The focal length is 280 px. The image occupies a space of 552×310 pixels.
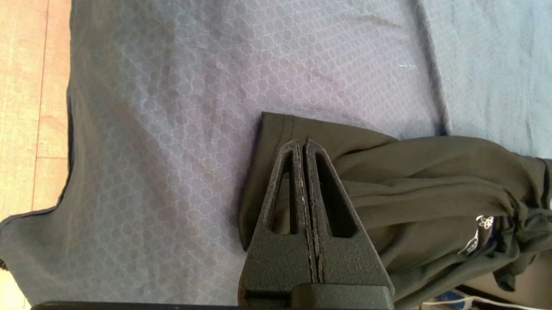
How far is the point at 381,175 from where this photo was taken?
21.2cm

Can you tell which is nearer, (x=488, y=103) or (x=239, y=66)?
(x=239, y=66)

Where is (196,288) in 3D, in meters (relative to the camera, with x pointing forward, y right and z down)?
(0.173, -0.049, 0.080)

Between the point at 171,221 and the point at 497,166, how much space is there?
333mm

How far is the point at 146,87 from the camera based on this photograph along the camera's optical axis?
0.157m

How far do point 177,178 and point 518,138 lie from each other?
0.504m

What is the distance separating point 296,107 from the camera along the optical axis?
0.604 ft

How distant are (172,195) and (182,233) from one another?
2.4 cm

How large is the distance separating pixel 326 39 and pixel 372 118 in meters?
0.073

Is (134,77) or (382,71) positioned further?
(382,71)

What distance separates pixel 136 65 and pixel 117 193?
2.99 inches

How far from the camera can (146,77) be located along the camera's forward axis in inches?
6.19

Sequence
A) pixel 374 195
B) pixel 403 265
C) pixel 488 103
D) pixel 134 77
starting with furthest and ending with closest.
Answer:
pixel 488 103 > pixel 403 265 > pixel 374 195 > pixel 134 77

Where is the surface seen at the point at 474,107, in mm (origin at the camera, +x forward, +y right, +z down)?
(345, 245, -63)

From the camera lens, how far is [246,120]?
169 millimetres

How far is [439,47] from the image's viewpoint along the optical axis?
0.287m

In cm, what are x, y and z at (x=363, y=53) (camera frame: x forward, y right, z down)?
(22.0, 6.8, -8.3)

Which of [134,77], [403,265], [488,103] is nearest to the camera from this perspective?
[134,77]

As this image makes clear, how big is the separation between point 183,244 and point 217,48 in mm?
117

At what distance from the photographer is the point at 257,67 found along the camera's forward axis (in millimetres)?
170

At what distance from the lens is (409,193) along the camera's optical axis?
224mm

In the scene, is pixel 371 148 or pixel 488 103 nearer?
pixel 371 148

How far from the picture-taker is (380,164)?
0.208 meters
